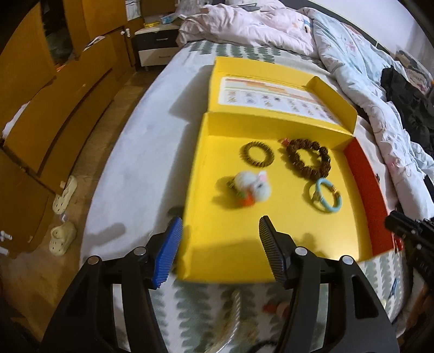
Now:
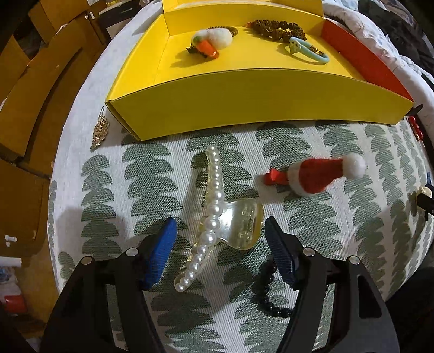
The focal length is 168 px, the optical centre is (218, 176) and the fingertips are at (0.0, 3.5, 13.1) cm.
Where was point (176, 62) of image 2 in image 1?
[217, 196]
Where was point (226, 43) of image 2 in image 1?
[264, 199]
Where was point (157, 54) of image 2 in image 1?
[199, 176]
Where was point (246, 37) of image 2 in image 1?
[280, 168]
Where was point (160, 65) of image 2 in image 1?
[202, 194]
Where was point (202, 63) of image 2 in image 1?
[240, 209]
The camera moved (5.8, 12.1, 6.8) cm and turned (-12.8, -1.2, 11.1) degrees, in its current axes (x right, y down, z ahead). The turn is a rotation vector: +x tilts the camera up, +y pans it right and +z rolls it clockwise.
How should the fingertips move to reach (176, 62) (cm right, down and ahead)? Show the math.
In image 1: (217, 196)
Lens distortion: too large to triangulate
Depth ≈ 17.5 cm
Right of the camera ≈ -5.3 cm
Down from the camera ≈ -14.8 cm
Offset = (right, down, depth) - fingertips = (-5.3, -14.8, 17.5) - (0.0, 3.5, 13.1) = (-5.3, -18.3, 4.4) cm
Between the fingers? no
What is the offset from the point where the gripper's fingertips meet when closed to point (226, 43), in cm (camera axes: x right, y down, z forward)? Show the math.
In image 1: (264, 199)
Lens distortion: too large to triangulate
Depth ≈ 14.5 cm
Right of the camera ≈ 1.0 cm
Down from the camera ≈ -15.0 cm
Offset = (right, down, depth) - fingertips = (1.0, -15.0, 14.5) - (0.0, 3.5, 13.1) = (1.0, -18.5, 1.4) cm
Between the fingers? no
